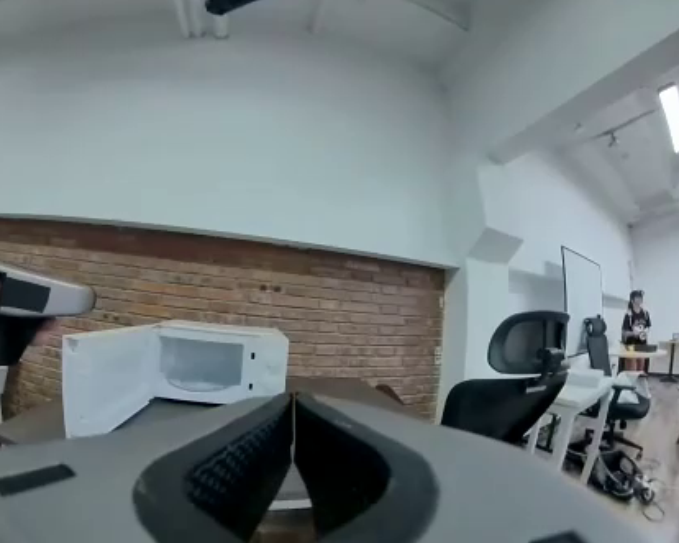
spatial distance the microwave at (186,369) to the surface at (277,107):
1.35 m
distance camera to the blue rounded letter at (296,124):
not in this picture
